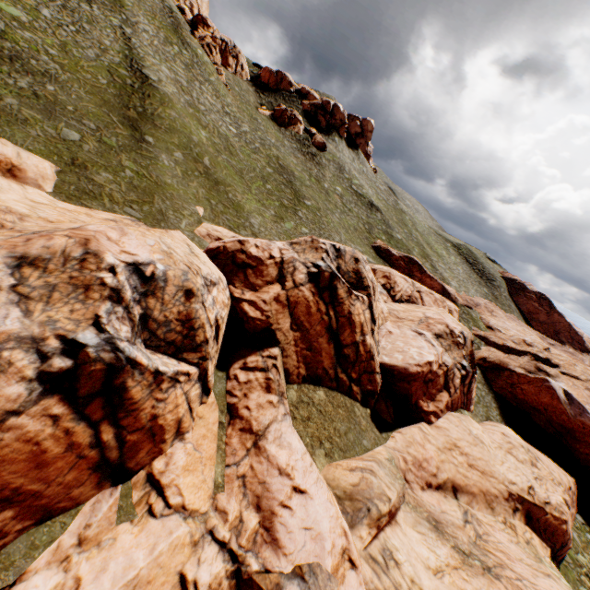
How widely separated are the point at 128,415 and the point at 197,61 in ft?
172

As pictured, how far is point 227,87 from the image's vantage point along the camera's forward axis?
49.7 metres

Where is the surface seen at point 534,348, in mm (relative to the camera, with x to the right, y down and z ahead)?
(37785, 8518, 46594)

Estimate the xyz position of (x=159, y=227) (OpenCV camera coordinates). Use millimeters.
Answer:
(-10251, -5143, 22391)

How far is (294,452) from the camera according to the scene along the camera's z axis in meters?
16.2

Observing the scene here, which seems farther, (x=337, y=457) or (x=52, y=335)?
(x=337, y=457)

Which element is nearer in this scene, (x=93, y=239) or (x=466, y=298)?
(x=93, y=239)

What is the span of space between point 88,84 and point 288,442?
113ft

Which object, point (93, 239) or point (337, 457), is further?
point (337, 457)

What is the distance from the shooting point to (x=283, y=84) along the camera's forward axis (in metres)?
63.3

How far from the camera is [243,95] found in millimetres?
53188

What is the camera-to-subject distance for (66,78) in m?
25.3

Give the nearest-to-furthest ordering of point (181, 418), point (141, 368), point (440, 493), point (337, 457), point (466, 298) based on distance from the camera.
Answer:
point (141, 368) < point (181, 418) < point (337, 457) < point (440, 493) < point (466, 298)

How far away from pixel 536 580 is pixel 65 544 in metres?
23.3

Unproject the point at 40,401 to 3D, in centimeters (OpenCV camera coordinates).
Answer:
(-791, 330, 916)

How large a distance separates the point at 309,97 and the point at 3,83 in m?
55.7

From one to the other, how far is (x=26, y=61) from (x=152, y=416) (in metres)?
30.5

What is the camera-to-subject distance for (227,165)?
113ft

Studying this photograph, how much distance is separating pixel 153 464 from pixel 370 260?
37.4m

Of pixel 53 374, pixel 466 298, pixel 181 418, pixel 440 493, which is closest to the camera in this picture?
pixel 53 374

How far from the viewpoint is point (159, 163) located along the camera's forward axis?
26.7 metres

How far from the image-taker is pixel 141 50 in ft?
113

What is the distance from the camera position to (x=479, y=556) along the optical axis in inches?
670
